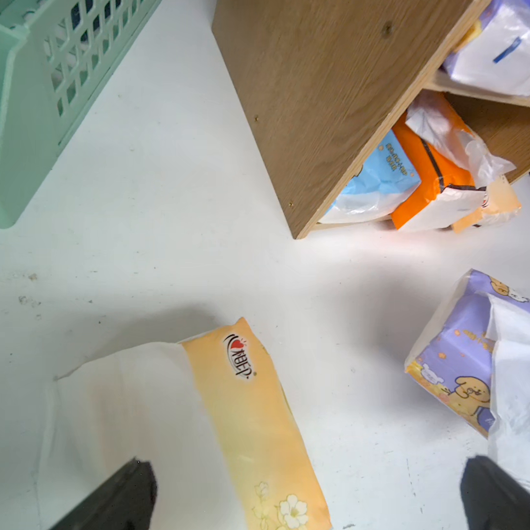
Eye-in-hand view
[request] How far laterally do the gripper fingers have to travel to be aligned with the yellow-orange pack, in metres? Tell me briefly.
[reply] About 0.03 metres left, I think.
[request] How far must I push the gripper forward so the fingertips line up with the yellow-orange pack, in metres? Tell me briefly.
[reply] Still 0.07 metres.
